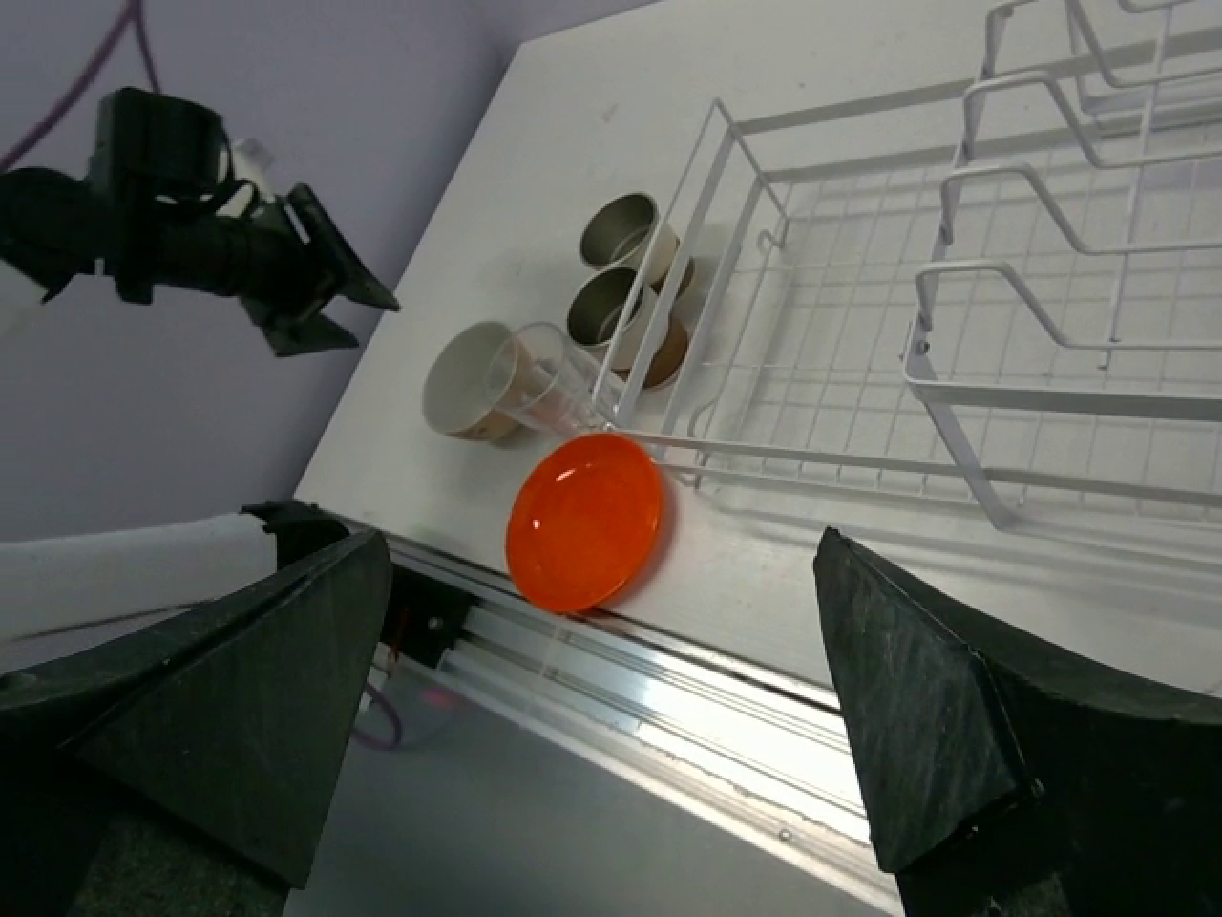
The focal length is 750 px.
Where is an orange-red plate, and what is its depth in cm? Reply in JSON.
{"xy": [587, 511], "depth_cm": 62.1}
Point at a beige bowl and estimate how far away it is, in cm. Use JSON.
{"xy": [455, 405], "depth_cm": 72.6}
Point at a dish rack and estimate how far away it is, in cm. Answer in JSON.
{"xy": [974, 319], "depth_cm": 51.1}
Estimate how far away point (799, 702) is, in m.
0.470
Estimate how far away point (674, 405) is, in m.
0.596
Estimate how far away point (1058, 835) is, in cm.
6.6
